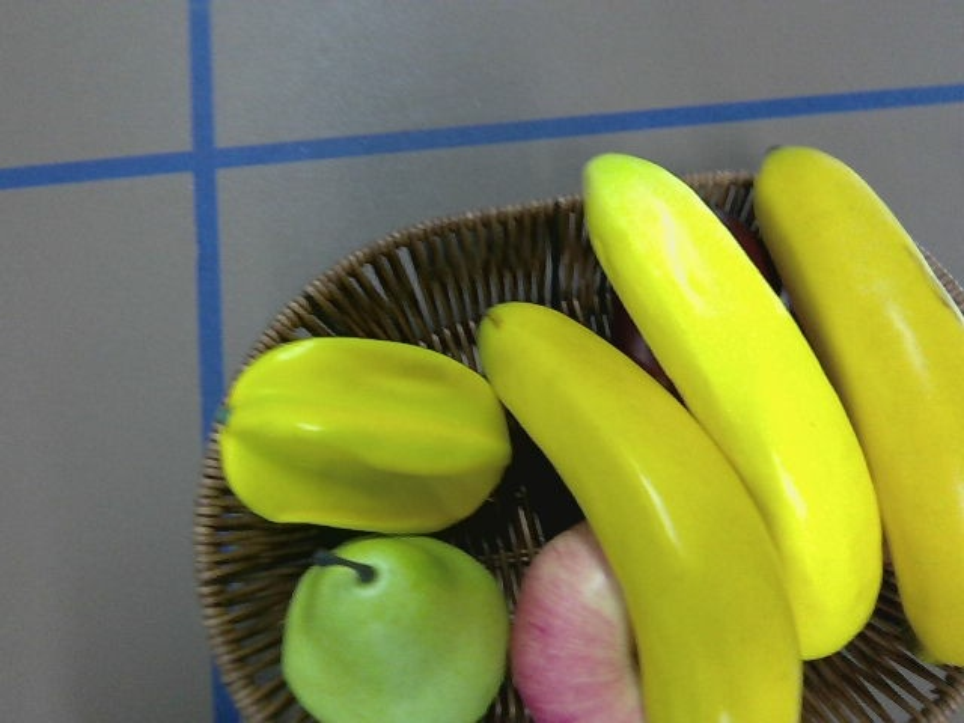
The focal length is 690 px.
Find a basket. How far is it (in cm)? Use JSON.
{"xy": [419, 286], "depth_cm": 25.3}
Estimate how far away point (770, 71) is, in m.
0.328
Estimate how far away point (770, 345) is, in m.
0.184
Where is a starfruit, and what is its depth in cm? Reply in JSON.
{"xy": [372, 436], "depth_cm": 20.4}
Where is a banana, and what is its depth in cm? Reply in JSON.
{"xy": [674, 518], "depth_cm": 16.6}
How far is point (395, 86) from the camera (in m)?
0.316
